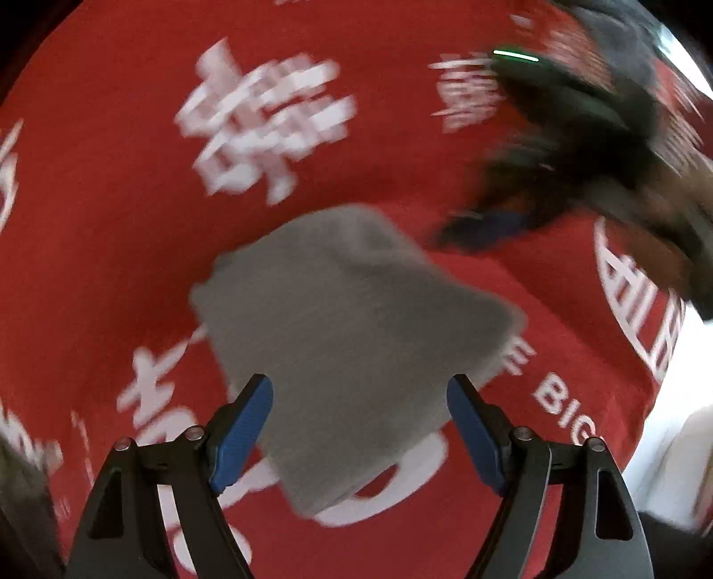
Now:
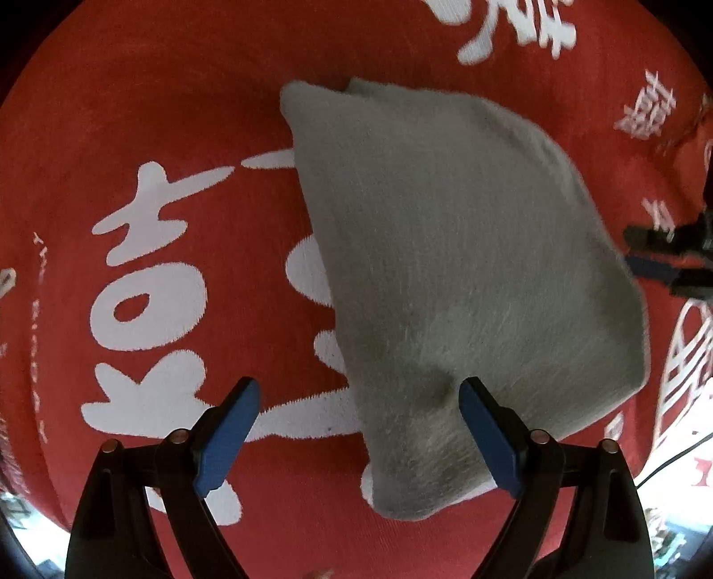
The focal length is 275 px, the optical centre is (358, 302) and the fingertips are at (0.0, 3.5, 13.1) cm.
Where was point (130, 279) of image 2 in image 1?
[152, 431]
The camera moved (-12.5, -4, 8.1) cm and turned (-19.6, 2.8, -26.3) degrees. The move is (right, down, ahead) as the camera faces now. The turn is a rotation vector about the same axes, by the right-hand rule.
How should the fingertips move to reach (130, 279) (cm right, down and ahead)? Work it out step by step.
In image 1: (152, 431)
Lens distortion: too large to triangulate
Depth ≈ 16.9 cm
Right of the camera ≈ -18.9 cm
Down from the camera ≈ -2.0 cm
Offset = (right, down, depth) - fingertips = (-18.9, -2.0, 16.9) - (0.0, 3.5, 13.1) = (-18.9, -5.5, 3.8) cm
Would closing now pinch that exact spot? no
